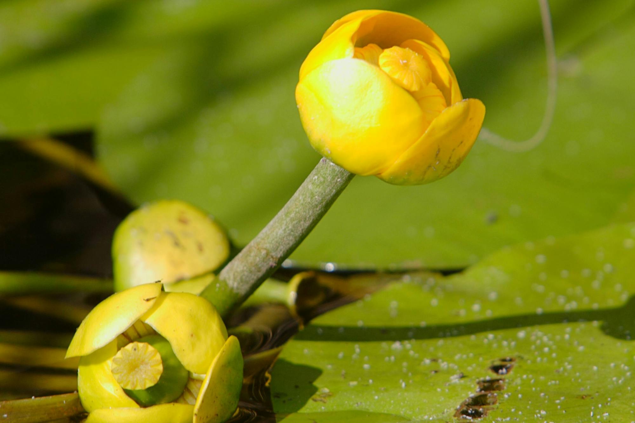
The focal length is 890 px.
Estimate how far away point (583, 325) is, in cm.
25.5
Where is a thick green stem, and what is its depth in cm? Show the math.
Position in the image: (278, 237)
Edge pixels: (216, 307), (341, 169)
Apparent size = √((341 - 216)² + (307 - 169)²) = 186 px
Real size ≈ 4.3 cm
Distance from the camera = focal length × real size / apparent size = 890 × 4.3 / 186 = 20.6 cm
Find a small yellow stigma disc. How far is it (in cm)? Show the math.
Position in the image: (405, 68)
Edge pixels: (381, 53), (428, 82)
Apparent size = √((428 - 381)² + (82 - 53)²) = 55 px
Real size ≈ 1.2 cm
Distance from the camera = focal length × real size / apparent size = 890 × 1.2 / 55 = 19.4 cm
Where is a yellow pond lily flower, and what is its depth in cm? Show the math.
Position in the image: (386, 99)
Edge pixels: (319, 43), (460, 162)
Apparent size = √((460 - 319)² + (162 - 43)²) = 185 px
Real size ≈ 3.8 cm
Distance from the camera = focal length × real size / apparent size = 890 × 3.8 / 185 = 18.3 cm
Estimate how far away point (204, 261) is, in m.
0.26
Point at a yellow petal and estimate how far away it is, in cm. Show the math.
Position in the image: (357, 115)
Edge pixels: (300, 81), (409, 146)
Apparent size = √((409 - 300)² + (146 - 81)²) = 127 px
Real size ≈ 2.6 cm
Distance from the camera = focal length × real size / apparent size = 890 × 2.6 / 127 = 18.2 cm
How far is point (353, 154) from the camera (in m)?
0.18
